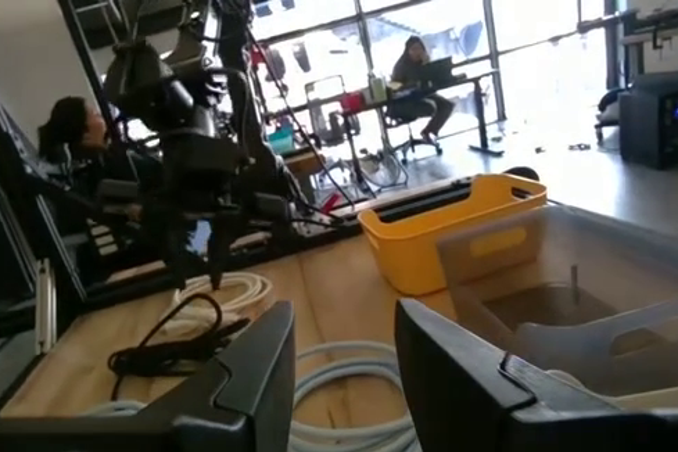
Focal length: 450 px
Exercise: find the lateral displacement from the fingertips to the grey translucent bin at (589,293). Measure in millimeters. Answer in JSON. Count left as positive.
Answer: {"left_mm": -250}
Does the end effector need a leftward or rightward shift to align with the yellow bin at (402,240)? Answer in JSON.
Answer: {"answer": "right"}
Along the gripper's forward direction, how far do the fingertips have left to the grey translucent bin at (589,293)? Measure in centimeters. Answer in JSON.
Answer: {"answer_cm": 28.6}
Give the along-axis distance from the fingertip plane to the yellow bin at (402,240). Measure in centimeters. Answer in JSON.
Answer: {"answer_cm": 36.0}
